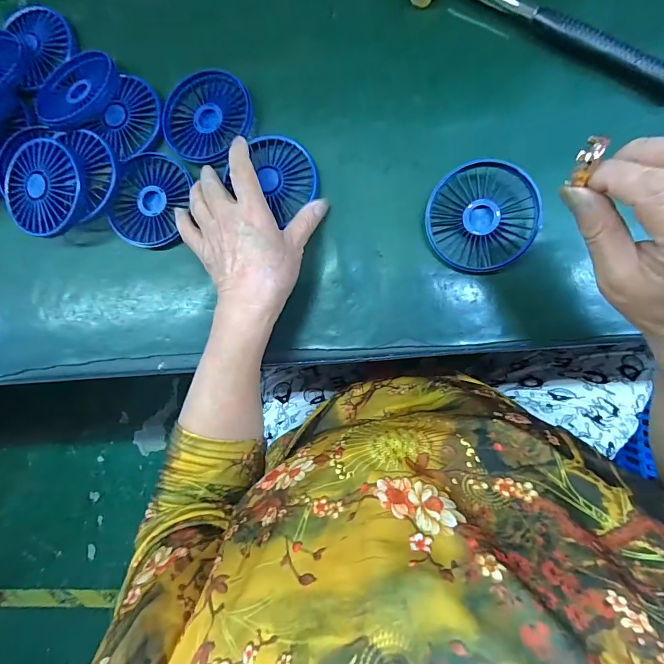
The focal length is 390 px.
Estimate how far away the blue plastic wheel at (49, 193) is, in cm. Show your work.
Edge pixels: (44, 137), (44, 237)
True span ~ 9.5 cm
Span in the image = 237 - 137 = 100 px
Distance from the camera = focal length * true span / span in the image = 390 * 9.5 / 100 = 37.0 cm
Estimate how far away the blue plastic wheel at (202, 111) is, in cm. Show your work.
Edge pixels: (207, 70), (207, 164)
True span ~ 8.9 cm
Span in the image = 164 - 70 = 94 px
Distance from the camera = focal length * true span / span in the image = 390 * 8.9 / 94 = 36.9 cm
